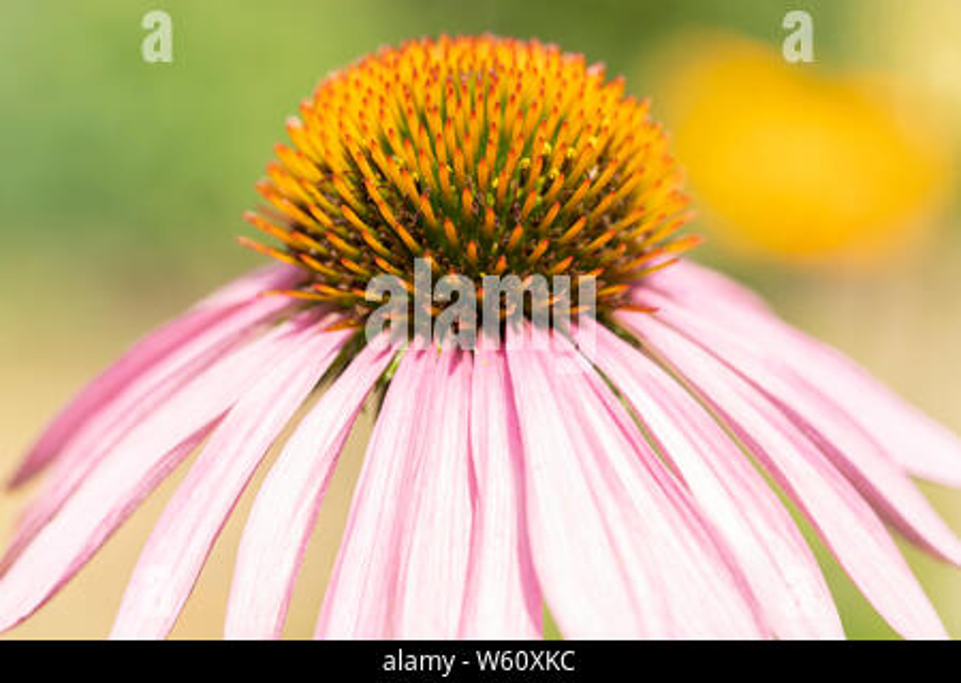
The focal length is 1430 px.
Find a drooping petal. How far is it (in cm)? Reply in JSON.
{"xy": [804, 481], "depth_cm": 10.7}
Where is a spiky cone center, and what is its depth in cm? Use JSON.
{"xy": [470, 173], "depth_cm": 11.5}
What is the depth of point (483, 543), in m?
0.097
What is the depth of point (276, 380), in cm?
11.1
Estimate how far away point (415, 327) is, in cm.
11.1
